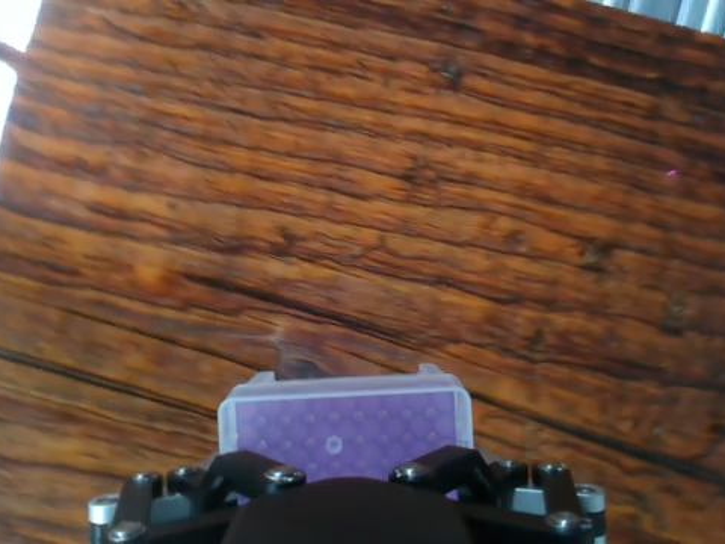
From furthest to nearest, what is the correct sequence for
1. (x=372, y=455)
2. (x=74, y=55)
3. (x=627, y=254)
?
(x=627, y=254) > (x=74, y=55) > (x=372, y=455)

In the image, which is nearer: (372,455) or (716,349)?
(372,455)

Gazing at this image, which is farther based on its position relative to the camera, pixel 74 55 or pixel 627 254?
pixel 627 254

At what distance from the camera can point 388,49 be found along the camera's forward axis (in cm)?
50.6

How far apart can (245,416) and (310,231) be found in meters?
0.337

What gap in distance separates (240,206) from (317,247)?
0.211 ft

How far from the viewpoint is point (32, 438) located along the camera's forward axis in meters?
0.500

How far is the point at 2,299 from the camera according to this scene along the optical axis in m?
0.494

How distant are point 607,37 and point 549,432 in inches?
11.97

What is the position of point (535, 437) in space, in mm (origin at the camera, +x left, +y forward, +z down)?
(-133, 527, 127)

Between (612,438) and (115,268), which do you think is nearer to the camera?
(115,268)

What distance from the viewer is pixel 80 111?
49.2 cm

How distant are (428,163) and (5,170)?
0.306 metres

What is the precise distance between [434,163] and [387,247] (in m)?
0.072

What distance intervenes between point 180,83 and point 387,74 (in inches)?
5.97

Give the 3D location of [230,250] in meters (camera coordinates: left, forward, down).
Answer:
(0.098, 0.504, -0.016)

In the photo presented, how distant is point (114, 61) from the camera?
0.492 m

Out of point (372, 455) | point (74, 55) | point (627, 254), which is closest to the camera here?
point (372, 455)

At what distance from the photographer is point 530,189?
51.8 centimetres

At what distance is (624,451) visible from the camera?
53.2cm

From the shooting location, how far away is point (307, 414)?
179mm

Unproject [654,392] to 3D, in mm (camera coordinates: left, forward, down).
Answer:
(-226, 532, 93)

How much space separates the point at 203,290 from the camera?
504 mm
